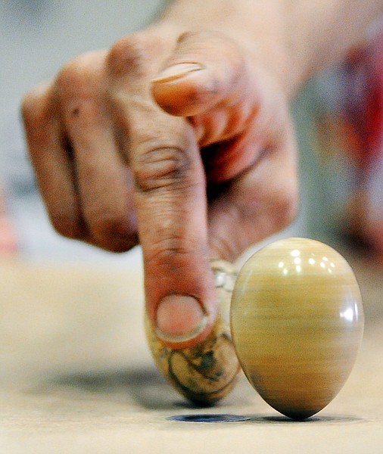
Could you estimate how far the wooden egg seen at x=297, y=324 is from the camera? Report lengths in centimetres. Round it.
It's about 26 centimetres away.

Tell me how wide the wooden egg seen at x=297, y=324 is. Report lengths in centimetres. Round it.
Close to 4 centimetres.

